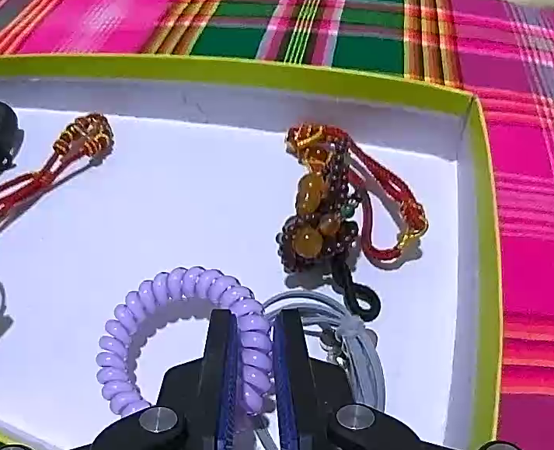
- Say the depth of point [451, 237].
a) 16.6 centimetres
b) 9.9 centimetres
- a)
- Say the depth of point [501, 303].
a) 22.1 centimetres
b) 11.4 centimetres
c) 3.0 centimetres
d) 5.9 centimetres
- b)
- Say the depth of point [482, 320].
a) 12.2 centimetres
b) 7.7 centimetres
- a)
- Say the depth of point [472, 134].
a) 16.4 centimetres
b) 168.9 centimetres
c) 77.7 centimetres
d) 35.7 centimetres
- a)
- Say the depth of point [72, 171].
a) 7.2 centimetres
b) 31.4 centimetres
c) 11.7 centimetres
d) 19.2 centimetres
- d)
- Say the depth of point [3, 218].
a) 8.9 centimetres
b) 17.7 centimetres
- b)
- Give me the range from the camera to point [34, 216].
a) 8.2 centimetres
b) 17.8 centimetres
- b)
- Distance between point [72, 171] and point [482, 320] please
a) 40.7 centimetres
b) 26.1 centimetres
c) 16.8 centimetres
- c)
